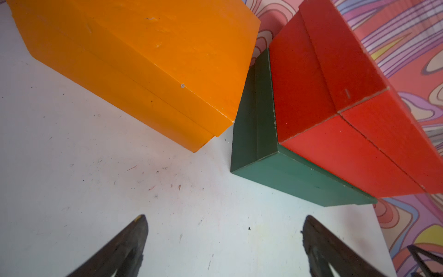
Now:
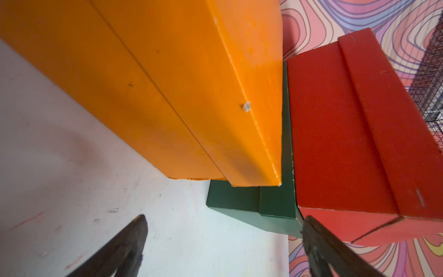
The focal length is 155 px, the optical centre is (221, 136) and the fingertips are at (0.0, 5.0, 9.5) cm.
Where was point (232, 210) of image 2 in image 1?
[244, 167]
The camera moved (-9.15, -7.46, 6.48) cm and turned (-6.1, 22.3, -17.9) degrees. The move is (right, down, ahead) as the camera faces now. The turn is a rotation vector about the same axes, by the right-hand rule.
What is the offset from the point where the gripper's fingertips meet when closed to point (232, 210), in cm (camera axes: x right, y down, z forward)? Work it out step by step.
Same point in image 1: (244, 167)
Lens distortion: small
Corrected for the turn = (244, 167) rotated by (6.1, -22.3, 17.9) degrees = (175, 147)
Disparity in y = 147 − 210 = -63 px
Pixels from centre = 147 − 136 = 11 px
Depth = (focal length × move down − pixels from centre × move ahead) ÷ disparity = (155 × (-7.46) − 11 × 6.48) ÷ (-63) = (-1156.3 − 71.28) ÷ (-63) = -1227.58 ÷ (-63) = 19.5 cm
Right of the camera ≈ 1.4 cm
Down from the camera ≈ 8.7 cm
From the fingertips = (right, down, depth) − fingertips = (1.4, 8.7, 19.5) − (0.0, 5.0, 9.5) = (1.4, 3.7, 10.0) cm
Between the fingers? no
